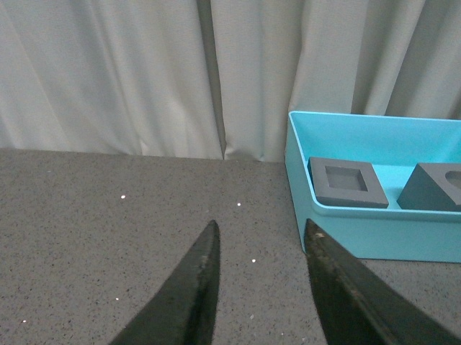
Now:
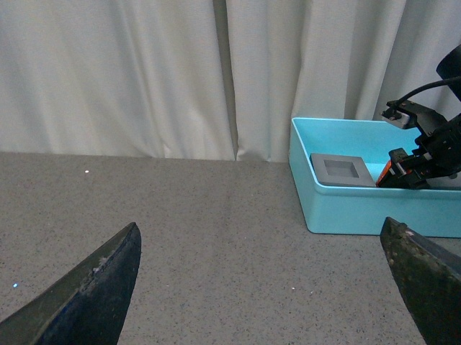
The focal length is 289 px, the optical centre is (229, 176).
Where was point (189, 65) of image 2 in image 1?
[165, 47]
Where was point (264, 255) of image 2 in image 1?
[248, 286]
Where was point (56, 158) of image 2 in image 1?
[16, 154]
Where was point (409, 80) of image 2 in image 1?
[431, 69]
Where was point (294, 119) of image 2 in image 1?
[291, 113]
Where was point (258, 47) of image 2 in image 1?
[248, 26]
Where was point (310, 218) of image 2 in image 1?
hidden
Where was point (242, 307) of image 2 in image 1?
out of view
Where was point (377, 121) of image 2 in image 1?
[391, 116]
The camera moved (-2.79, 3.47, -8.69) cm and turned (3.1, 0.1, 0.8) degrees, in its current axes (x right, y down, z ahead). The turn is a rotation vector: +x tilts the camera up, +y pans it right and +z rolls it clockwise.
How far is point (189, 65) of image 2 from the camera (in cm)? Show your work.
In image 1: (165, 47)
Lens distortion: small
Without the rotation = (165, 47) rotated by (-3.1, -0.1, -0.8) degrees = (164, 66)
Shift in x = 164 - 189 = -25 px
Pixels from centre = 164 - 229 = -65 px
Depth = (focal length · move right - pixels from centre · move ahead) / shift = (289 · (-2.79) - (-65) · (-8.69)) / (-25) = (-806.31 - 564.85) / (-25) = -1371.16 / (-25) = 54.8 cm
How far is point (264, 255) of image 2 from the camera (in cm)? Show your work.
In image 1: (248, 286)
Lens distortion: small
Without the rotation = (248, 286) rotated by (-3.1, -0.1, -0.8) degrees = (250, 304)
Shift in y = 304 - 255 = 49 px
Pixels from centre = 304 - 176 = 128 px
Depth = (focal length · move down - pixels from centre · move ahead) / shift = (289 · 3.47 - 128 · (-8.69)) / 49 = (1002.83 - (-1112.32)) / 49 = 2115.15 / 49 = 43.2 cm
